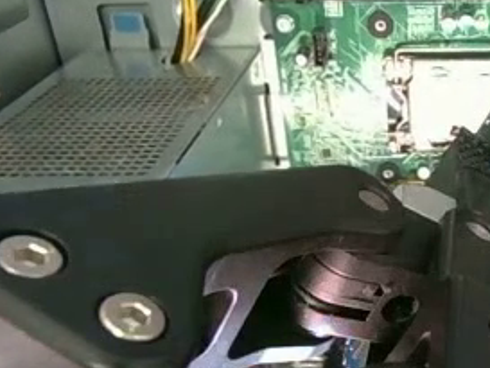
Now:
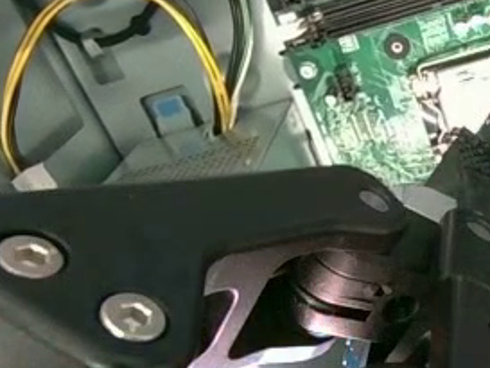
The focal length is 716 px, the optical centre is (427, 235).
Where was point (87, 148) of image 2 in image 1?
[27, 41]
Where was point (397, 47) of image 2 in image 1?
[380, 25]
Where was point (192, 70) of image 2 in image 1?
out of view
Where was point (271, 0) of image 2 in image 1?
out of view
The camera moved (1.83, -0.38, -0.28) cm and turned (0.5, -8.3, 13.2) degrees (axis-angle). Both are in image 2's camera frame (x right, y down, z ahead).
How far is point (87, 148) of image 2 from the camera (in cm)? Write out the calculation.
Same point in image 1: (27, 41)
Lens distortion: too large to triangulate
Estimated depth ≈ 34.2 cm
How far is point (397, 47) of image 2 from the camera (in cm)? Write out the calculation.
Same point in image 1: (380, 25)
Lens distortion: small
With the camera's turn undone = (380, 25) rotated by (-0.5, 8.3, -13.2) degrees = (437, 37)
Shift in x = 437 − 397 = 40 px
Pixels from centre = 437 − 427 = 10 px
Depth = (focal length × move right − pixels from centre × move ahead) ÷ shift = (716 × 1.83 − 10 × (-0.28)) ÷ 40 = (1310.28 − (-2.8)) ÷ 40 = 1313.08 ÷ 40 = 32.8 cm
